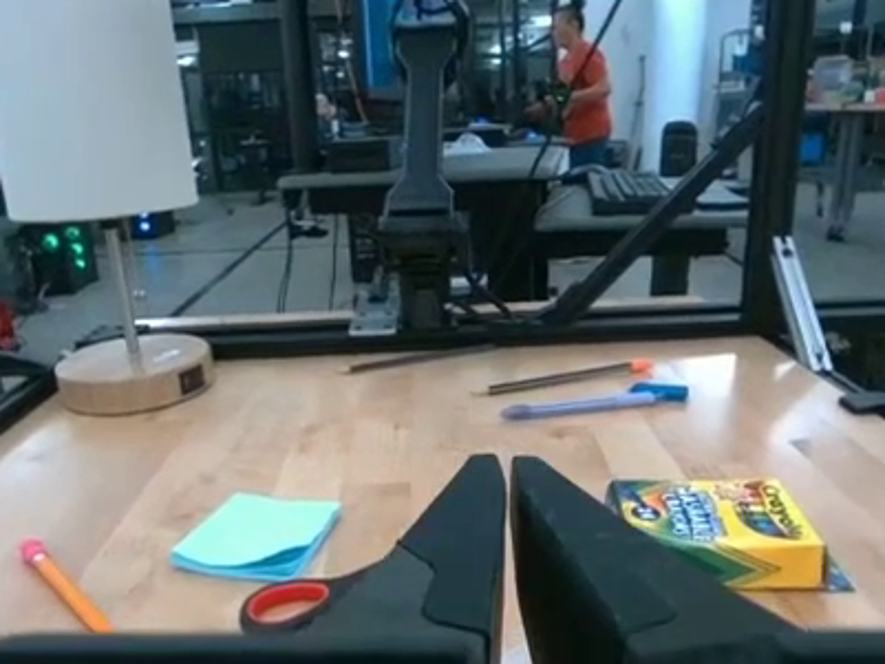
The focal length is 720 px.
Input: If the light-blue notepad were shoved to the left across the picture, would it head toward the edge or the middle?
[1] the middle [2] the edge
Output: [2]
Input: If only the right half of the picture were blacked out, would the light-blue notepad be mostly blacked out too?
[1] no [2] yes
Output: [1]
